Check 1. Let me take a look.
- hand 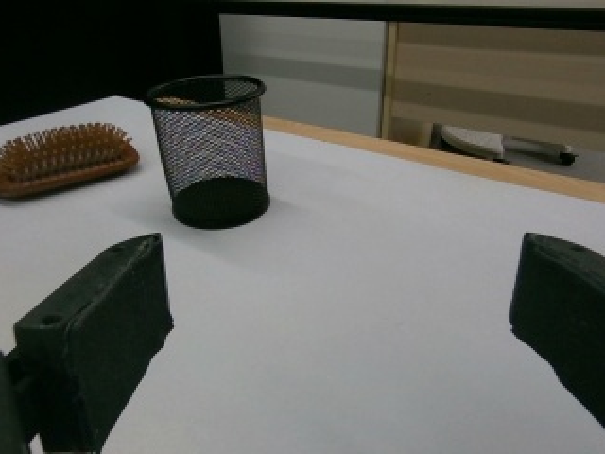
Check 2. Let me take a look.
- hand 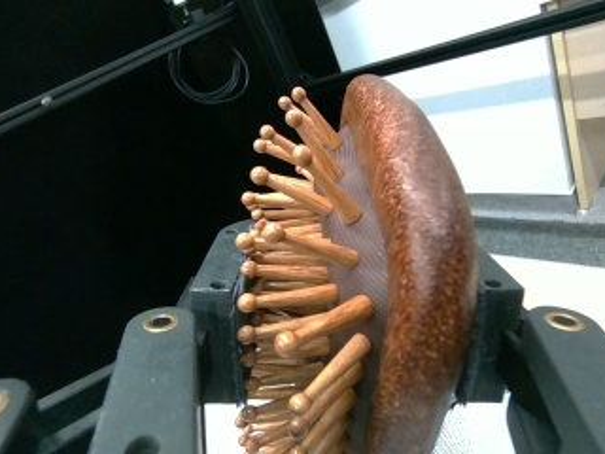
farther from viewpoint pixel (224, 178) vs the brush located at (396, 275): pixel (224, 178)
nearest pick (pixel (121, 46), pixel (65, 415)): pixel (65, 415)
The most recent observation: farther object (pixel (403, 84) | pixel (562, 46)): pixel (403, 84)
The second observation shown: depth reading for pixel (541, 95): 47.4in
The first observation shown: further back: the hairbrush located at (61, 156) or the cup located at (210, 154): the hairbrush
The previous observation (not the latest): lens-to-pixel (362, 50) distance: 56.5in
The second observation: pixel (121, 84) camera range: 47.6in
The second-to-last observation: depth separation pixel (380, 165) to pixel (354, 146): 3.6in
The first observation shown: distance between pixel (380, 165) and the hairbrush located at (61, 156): 12.2in
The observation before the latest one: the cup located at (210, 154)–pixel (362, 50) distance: 51.3in
